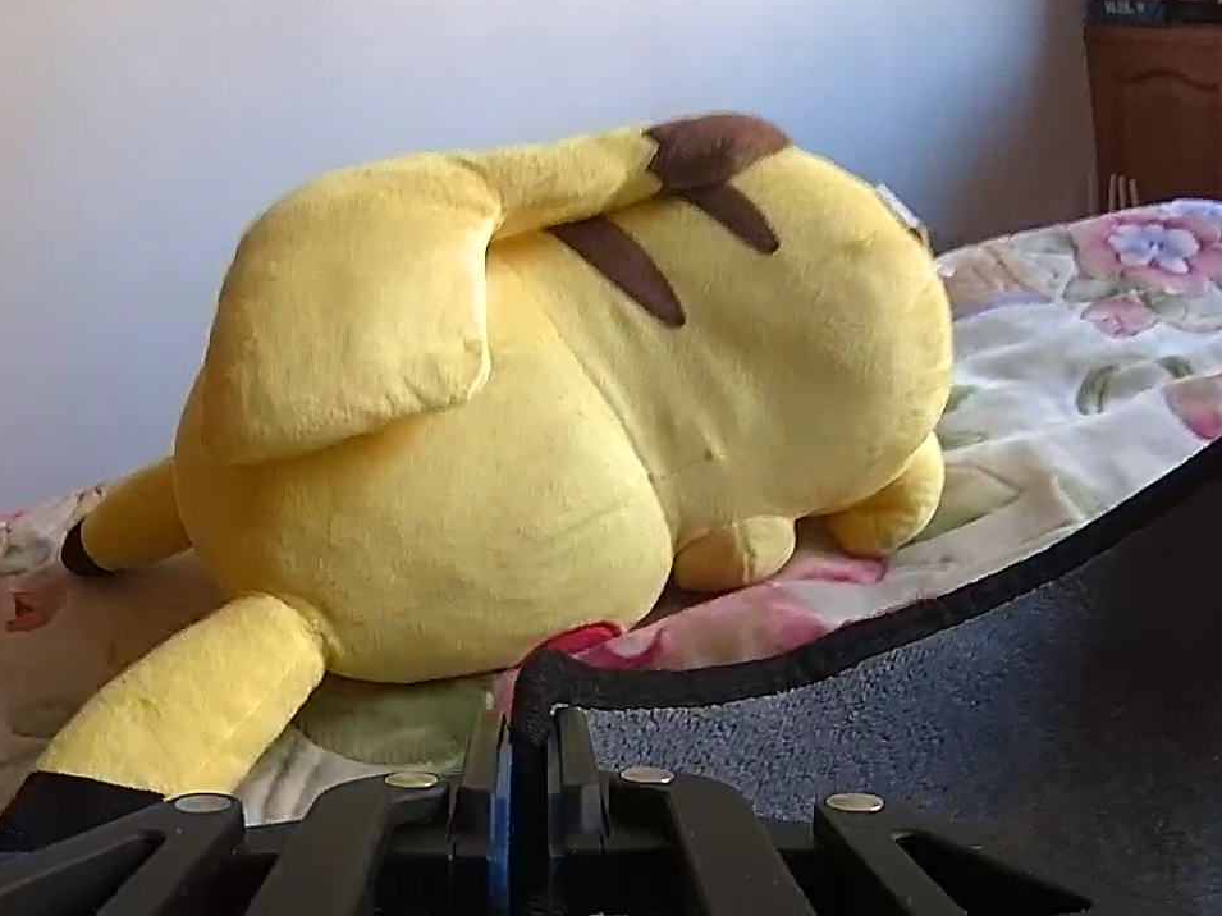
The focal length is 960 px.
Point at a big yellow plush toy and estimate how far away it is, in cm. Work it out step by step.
Position in the image: (567, 408)
Edges: (331, 172), (510, 666)
Span in pixels = sqrt((510 - 331)^2 + (666 - 172)^2) = 525 px
True span: about 22.8 cm
Depth = focal length * true span / span in pixels = 960 * 22.8 / 525 = 41.7 cm
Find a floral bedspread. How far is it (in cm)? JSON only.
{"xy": [1143, 357], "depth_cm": 59.2}
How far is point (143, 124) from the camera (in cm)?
122.3
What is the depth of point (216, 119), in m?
1.246
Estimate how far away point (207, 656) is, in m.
0.350
